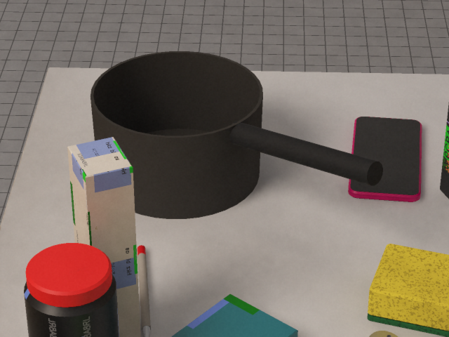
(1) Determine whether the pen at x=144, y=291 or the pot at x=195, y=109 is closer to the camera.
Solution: pen
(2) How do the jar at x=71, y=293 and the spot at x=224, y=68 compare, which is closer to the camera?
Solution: jar at x=71, y=293
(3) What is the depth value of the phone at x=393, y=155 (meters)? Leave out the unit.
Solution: 1.38
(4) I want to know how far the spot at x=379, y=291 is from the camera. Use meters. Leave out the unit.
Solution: 1.15
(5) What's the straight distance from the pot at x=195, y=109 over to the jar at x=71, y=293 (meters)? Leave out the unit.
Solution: 0.46
